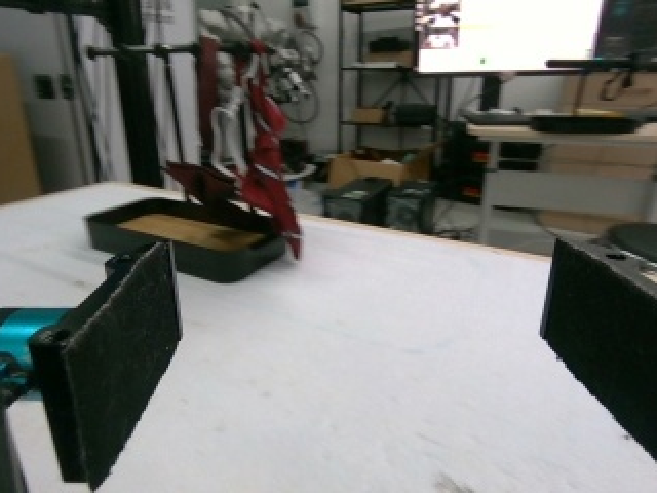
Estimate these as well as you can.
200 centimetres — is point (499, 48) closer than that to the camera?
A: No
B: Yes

B

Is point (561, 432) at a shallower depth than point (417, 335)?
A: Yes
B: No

A

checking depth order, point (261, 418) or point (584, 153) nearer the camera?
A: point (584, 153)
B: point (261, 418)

B

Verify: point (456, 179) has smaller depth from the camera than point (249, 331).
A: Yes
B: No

B

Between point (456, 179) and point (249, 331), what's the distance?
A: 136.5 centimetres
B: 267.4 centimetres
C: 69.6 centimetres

B

